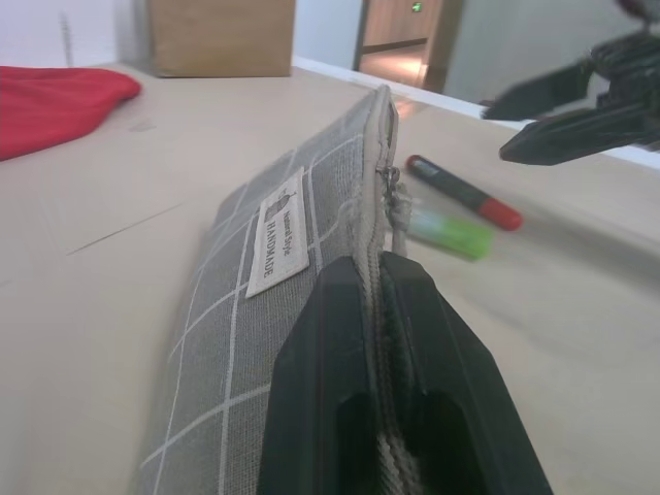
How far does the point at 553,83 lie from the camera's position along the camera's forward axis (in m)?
0.276

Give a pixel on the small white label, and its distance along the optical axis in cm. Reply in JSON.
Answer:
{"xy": [275, 233], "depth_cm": 15.0}

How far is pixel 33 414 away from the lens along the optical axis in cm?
15.8

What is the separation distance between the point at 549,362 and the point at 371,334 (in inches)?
7.15

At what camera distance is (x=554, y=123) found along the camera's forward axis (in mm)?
232

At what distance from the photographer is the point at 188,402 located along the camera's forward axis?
130 millimetres

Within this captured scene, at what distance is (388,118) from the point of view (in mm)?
142

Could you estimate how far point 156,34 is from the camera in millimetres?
570

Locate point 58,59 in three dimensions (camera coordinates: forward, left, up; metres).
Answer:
(0.569, 0.388, 0.265)

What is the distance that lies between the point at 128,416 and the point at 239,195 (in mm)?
122

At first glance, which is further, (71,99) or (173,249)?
(71,99)

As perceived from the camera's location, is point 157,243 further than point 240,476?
Yes

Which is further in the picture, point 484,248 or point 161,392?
point 484,248

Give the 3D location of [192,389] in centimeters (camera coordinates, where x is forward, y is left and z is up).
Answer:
(13.2, 4.5, -4.8)

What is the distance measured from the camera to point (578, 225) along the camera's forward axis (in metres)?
0.350

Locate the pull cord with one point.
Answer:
(395, 211)

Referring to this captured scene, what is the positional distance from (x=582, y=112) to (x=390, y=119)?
0.148 m

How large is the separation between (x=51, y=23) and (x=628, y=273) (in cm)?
73.0

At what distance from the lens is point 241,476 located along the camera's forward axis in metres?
0.092
